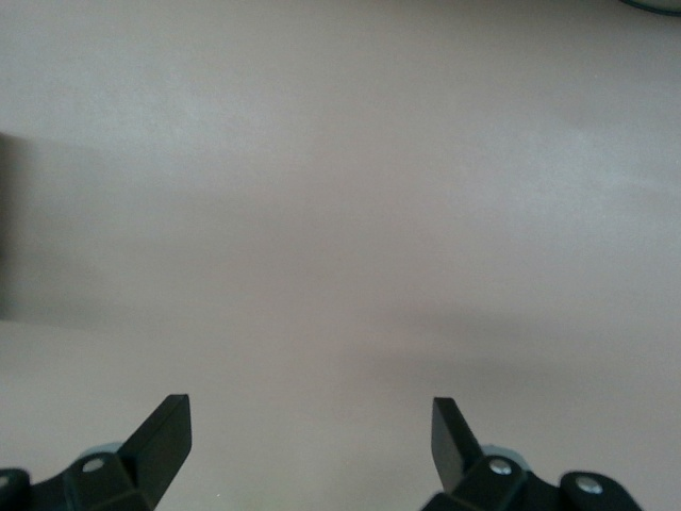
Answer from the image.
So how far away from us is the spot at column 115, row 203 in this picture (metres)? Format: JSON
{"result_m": 0.557}

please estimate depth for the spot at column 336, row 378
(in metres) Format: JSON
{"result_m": 0.603}

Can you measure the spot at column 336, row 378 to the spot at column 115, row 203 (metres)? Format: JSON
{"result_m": 0.394}

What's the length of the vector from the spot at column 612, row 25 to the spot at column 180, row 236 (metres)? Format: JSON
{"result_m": 0.650}

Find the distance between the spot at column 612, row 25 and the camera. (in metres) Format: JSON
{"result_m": 0.546}

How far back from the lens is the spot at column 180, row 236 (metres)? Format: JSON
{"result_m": 0.567}

